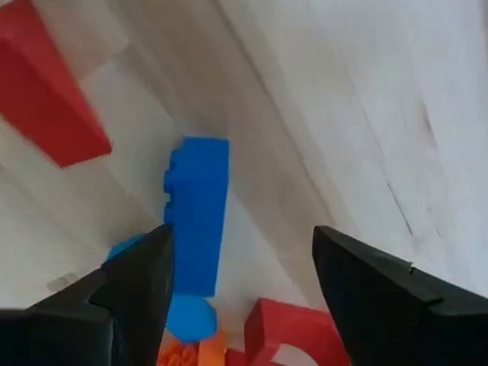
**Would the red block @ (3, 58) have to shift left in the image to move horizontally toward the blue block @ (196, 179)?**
No

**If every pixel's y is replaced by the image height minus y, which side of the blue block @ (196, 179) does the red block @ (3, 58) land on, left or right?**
Left

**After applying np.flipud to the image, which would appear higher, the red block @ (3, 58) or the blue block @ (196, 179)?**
The blue block

